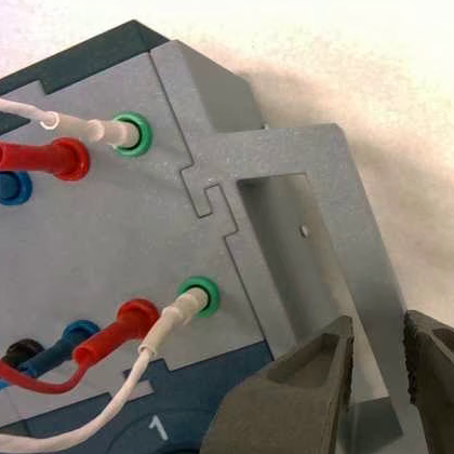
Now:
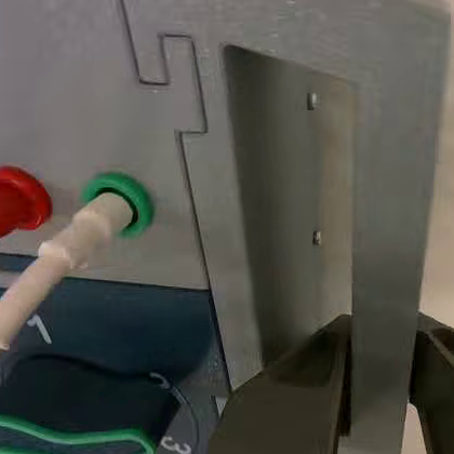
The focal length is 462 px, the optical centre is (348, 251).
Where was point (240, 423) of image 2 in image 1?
on the gripper
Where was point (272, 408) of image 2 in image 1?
on the gripper
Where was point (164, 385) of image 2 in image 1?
out of view
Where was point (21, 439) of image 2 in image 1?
out of view
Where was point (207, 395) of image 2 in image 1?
out of view
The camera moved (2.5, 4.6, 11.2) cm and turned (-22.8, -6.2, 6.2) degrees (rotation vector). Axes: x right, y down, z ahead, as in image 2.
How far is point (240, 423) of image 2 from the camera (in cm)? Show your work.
Same point in image 1: it moves with the camera, so can't triangulate
Estimated depth: about 7.3 cm
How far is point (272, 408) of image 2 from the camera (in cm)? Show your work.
Same point in image 1: it moves with the camera, so can't triangulate
Estimated depth: about 7.8 cm
